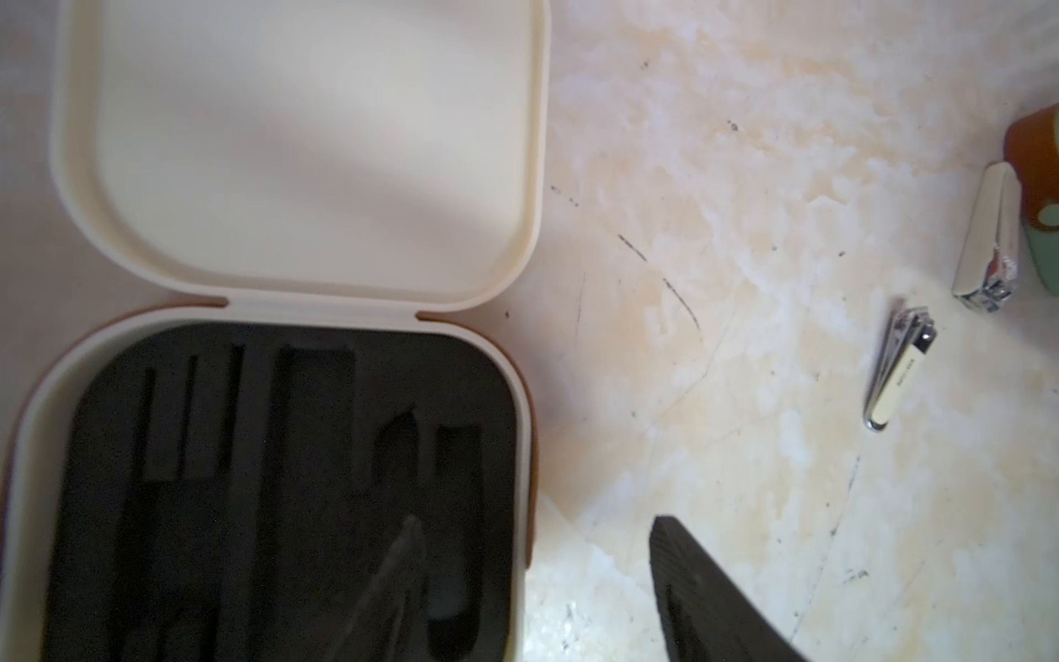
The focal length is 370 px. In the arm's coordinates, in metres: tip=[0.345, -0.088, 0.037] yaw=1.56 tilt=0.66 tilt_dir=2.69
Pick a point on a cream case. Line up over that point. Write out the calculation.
Cream case: pixel (525, 430)
Going straight down, the gripper lands at: (520, 518)
Gap right in the image ≈ 0.002 m
Gap up in the image ≈ 0.023 m
Image right, in the arm's axes = (cos(yaw), sin(yaw)) = (cos(1.56), sin(1.56)) = (0.011, 1.000)
Image up, in the arm's axes = (-sin(yaw), cos(yaw)) = (-1.000, 0.011)
Move = gap right · image right + gap up · image up = 0.002 · (0.011, 1.000) + 0.023 · (-1.000, 0.011) = (-0.023, 0.002) m
Target = tip + move = (0.345, -0.088) + (-0.023, 0.002) = (0.322, -0.086) m
Distance to move = √((-0.023)² + 0.002²) = 0.023 m
Lined up to begin with (within 0.02 m)? 0.023 ≥ 0.02, so no
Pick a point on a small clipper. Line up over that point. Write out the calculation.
Small clipper: pixel (900, 373)
Going straight down, the gripper lands at: (520, 518)
Gap right in the image ≈ 0.177 m
Gap up in the image ≈ 0.038 m
Image right, in the arm's axes = (cos(yaw), sin(yaw)) = (cos(1.56), sin(1.56)) = (0.011, 1.000)
Image up, in the arm's axes = (-sin(yaw), cos(yaw)) = (-1.000, 0.011)
Move = gap right · image right + gap up · image up = 0.177 · (0.011, 1.000) + 0.038 · (-1.000, 0.011) = (-0.036, 0.177) m
Target = tip + move = (0.345, -0.088) + (-0.036, 0.177) = (0.309, 0.089) m
Distance to move = √((-0.036)² + 0.177²) = 0.181 m
Lined up to begin with (within 0.02 m)? 0.181 ≥ 0.02, so no
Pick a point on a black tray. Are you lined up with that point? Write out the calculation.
Black tray: pixel (275, 486)
Going straight down, the gripper lands at: (520, 518)
Gap right in the image ≈ -0.063 m
Gap up in the image ≈ 0.012 m
Image right, in the arm's axes = (cos(yaw), sin(yaw)) = (cos(1.56), sin(1.56)) = (0.011, 1.000)
Image up, in the arm's axes = (-sin(yaw), cos(yaw)) = (-1.000, 0.011)
Move = gap right · image right + gap up · image up = -0.063 · (0.011, 1.000) + 0.012 · (-1.000, 0.011) = (-0.013, -0.063) m
Target = tip + move = (0.345, -0.088) + (-0.013, -0.063) = (0.332, -0.151) m
Distance to move = √((-0.013)² + (-0.063)²) = 0.064 m
Lined up (within 0.02 m)? 0.064 ≥ 0.02, so no
